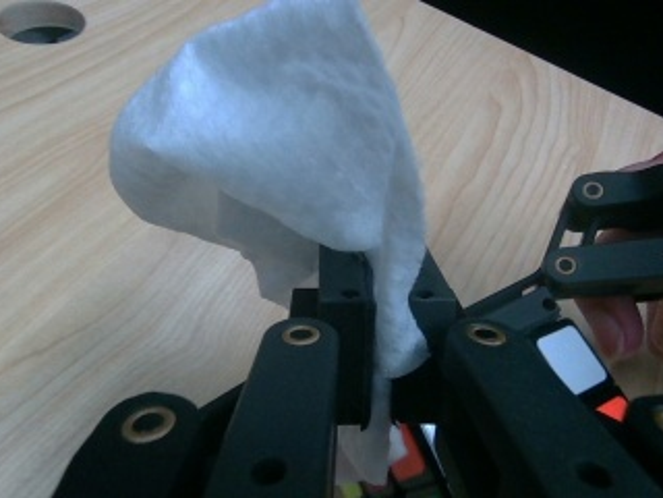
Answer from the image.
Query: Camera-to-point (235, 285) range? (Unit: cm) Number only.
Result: 19.9
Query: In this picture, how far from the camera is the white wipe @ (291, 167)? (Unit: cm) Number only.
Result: 8.5
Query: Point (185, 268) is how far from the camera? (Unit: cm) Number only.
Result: 19.8
